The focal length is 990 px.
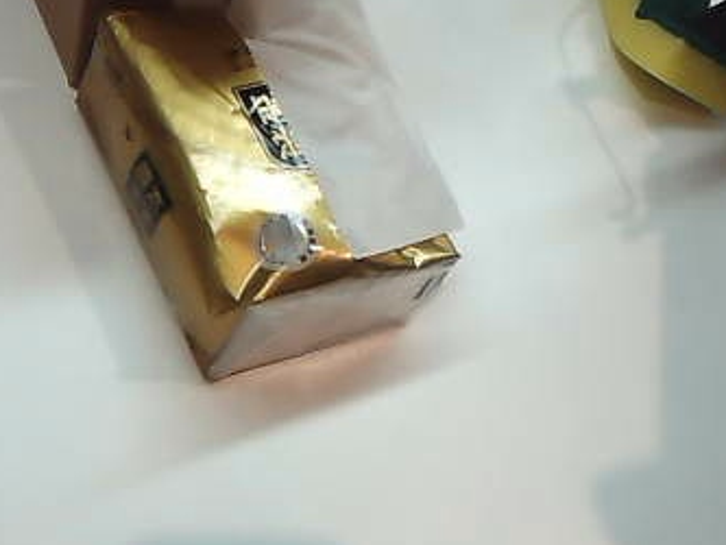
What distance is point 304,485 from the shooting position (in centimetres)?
37.5

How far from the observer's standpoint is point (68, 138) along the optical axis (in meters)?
0.415

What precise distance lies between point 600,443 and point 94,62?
0.879 ft

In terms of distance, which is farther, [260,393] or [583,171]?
[583,171]

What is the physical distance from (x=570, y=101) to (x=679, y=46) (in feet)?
0.236

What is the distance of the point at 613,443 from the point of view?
44.2 centimetres

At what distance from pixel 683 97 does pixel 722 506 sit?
259 millimetres

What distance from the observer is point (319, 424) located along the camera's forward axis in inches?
15.39

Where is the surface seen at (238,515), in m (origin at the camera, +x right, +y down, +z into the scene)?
(-0.046, 0.089, 0.359)

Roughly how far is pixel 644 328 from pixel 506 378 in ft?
0.300

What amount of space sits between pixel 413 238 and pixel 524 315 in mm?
101

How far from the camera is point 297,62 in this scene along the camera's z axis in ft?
1.299

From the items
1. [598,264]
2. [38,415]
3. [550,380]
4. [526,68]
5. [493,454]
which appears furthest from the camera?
[526,68]

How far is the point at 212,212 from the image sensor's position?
1.168ft

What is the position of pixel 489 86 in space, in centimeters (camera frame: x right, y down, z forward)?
(6.7, -9.9, 53.3)

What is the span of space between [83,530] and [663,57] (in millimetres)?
409

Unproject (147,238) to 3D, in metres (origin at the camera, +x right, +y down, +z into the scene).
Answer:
(-0.085, -0.013, 0.392)

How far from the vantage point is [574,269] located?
0.488 meters

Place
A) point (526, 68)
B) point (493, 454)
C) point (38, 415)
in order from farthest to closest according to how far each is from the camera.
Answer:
point (526, 68), point (493, 454), point (38, 415)

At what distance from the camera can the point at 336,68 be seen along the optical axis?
0.405 meters

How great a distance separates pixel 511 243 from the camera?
480 millimetres

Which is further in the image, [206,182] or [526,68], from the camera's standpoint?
[526,68]
